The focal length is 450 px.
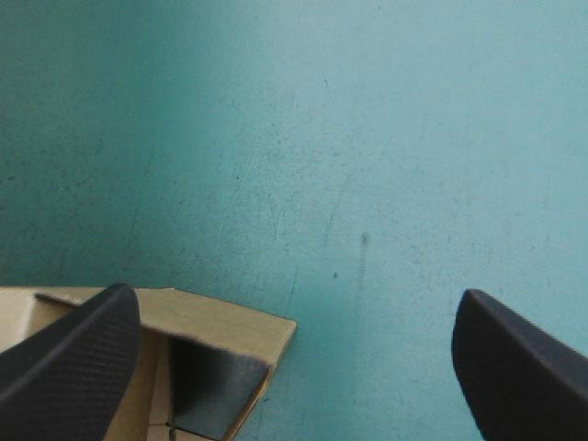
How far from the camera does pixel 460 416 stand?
341mm

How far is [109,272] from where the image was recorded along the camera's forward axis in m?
0.377

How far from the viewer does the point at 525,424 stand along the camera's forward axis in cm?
8.9

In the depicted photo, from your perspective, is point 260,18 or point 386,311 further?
point 260,18

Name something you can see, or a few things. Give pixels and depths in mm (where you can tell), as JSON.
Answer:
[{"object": "bare cover", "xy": [367, 138], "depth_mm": 398}, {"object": "box", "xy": [231, 322]}]

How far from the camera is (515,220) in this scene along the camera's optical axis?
37.6 centimetres

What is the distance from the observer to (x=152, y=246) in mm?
381

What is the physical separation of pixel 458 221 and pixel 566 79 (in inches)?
6.46

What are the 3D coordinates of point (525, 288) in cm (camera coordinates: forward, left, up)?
(36.2, -18.4, -7.1)

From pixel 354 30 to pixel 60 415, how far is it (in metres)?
0.405

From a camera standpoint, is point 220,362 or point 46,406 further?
point 220,362

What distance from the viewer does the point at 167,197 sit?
0.391 m

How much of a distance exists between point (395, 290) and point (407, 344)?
41 millimetres

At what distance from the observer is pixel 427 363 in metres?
0.351

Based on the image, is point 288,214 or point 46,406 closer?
point 46,406

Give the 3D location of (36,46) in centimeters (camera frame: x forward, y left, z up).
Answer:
(43.1, 24.1, 14.4)

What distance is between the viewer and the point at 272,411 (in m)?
0.347

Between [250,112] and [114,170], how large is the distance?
0.129 metres
